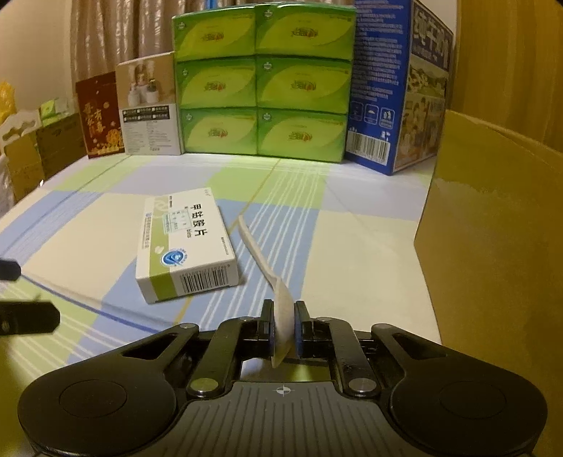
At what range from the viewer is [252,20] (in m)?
0.29

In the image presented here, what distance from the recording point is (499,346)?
83 mm

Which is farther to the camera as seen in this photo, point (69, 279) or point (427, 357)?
point (69, 279)

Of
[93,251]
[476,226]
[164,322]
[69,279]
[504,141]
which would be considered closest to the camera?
[504,141]

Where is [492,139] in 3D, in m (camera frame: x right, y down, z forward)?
(0.109, -0.048, 0.103)

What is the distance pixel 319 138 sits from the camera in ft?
1.25

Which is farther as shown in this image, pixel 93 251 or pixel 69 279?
pixel 93 251

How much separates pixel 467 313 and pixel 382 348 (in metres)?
0.09

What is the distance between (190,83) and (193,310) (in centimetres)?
34.8

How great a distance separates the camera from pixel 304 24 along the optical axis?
0.28 meters

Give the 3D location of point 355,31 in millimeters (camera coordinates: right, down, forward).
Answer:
(97, -264, 279)

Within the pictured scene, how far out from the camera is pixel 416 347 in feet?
0.23

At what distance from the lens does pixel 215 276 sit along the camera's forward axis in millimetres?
180

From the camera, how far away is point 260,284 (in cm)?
19.4

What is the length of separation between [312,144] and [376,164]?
100mm

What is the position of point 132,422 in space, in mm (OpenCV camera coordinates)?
(-30, 38, 37)

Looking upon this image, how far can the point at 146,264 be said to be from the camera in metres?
0.17

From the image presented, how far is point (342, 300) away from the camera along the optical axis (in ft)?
0.59

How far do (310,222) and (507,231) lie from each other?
18.7 cm

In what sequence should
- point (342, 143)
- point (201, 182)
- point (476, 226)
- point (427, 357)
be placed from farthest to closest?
point (342, 143), point (201, 182), point (476, 226), point (427, 357)

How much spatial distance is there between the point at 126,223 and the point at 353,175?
295 mm

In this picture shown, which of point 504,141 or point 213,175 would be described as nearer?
point 504,141

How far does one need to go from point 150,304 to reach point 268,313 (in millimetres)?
110
